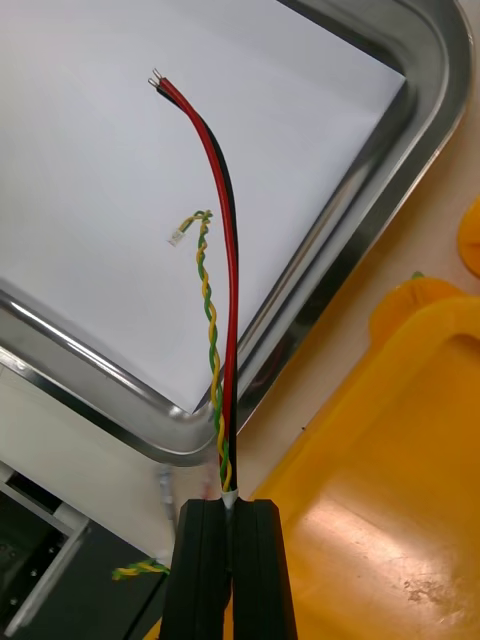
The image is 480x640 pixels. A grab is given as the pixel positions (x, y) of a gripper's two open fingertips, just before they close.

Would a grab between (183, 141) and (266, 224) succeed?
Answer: No

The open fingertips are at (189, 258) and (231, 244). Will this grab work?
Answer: No

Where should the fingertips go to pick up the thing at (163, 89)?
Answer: [[193, 174], [242, 145]]

